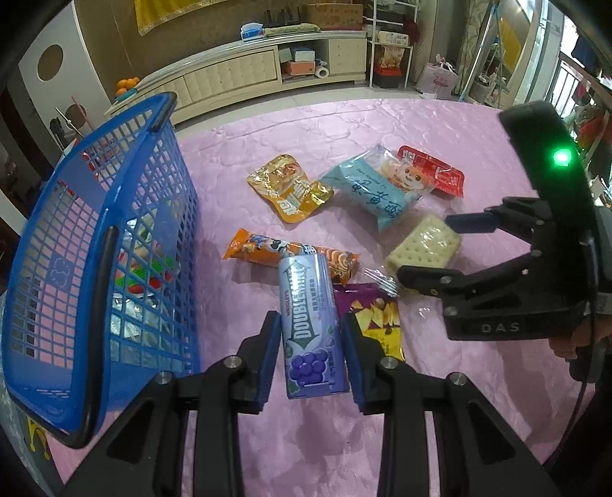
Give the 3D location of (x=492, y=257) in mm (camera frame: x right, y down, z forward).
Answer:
(192, 1, 192)

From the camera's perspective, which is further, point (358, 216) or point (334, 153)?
point (334, 153)

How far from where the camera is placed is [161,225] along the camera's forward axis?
135 mm

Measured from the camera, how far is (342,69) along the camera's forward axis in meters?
1.175

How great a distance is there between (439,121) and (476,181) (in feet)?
0.493

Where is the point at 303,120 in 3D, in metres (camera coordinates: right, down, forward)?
(-0.010, -0.205, 0.312)

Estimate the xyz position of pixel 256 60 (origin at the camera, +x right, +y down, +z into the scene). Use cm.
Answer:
(-31.1, -114.4, 99.1)

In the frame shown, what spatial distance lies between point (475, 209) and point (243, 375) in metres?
0.280

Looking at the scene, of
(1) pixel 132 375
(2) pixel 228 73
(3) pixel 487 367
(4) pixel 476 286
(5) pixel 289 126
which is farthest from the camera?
(2) pixel 228 73

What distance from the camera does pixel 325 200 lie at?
8.92 inches

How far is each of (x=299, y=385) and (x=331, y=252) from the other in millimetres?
105

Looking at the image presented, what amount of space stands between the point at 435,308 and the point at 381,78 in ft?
5.484

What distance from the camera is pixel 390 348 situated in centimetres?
15.6

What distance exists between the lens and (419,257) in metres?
0.175

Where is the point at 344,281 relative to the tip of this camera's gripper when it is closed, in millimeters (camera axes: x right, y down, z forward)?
(26, -16, 46)

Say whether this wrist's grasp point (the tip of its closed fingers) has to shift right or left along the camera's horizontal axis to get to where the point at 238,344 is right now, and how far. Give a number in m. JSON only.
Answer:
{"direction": "left", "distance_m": 0.056}

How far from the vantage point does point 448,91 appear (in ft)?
3.848

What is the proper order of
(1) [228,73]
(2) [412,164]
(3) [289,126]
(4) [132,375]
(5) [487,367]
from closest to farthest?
(4) [132,375] < (5) [487,367] < (2) [412,164] < (3) [289,126] < (1) [228,73]

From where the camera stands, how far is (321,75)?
3.904 ft

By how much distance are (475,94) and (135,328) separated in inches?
92.19

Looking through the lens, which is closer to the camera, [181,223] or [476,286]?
[476,286]

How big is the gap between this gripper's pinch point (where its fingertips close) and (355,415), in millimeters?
88

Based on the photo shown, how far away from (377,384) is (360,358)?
0.54 inches

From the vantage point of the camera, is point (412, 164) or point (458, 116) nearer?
point (412, 164)

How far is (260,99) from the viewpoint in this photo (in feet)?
4.063

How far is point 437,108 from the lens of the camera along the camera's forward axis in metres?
0.337

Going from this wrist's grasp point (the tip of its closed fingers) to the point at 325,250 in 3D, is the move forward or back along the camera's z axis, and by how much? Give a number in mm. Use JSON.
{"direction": "forward", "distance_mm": 51}
